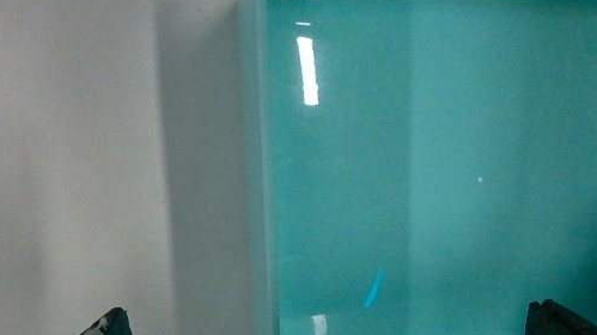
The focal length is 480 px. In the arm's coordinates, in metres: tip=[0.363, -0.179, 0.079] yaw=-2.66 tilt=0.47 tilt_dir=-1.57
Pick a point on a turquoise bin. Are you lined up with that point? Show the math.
Turquoise bin: pixel (455, 72)
Where the gripper would land: (237, 220)
Error right in the image ≈ 0.133 m
Error up in the image ≈ 0.081 m
Image right, in the arm's axes = (cos(yaw), sin(yaw)) = (cos(-2.66), sin(-2.66)) = (-0.886, -0.463)
Image up, in the arm's axes = (-sin(yaw), cos(yaw)) = (0.463, -0.886)
Move = error right × image right + error up × image up = 0.133 × (-0.886, -0.463) + 0.081 × (0.463, -0.886) = (-0.080, -0.133) m
New position = tip + move = (0.363, -0.179) + (-0.080, -0.133) = (0.283, -0.312) m
Distance to move = √((-0.080)² + (-0.133)²) = 0.155 m
Lined up (within 0.02 m)? 0.155 ≥ 0.02, so no
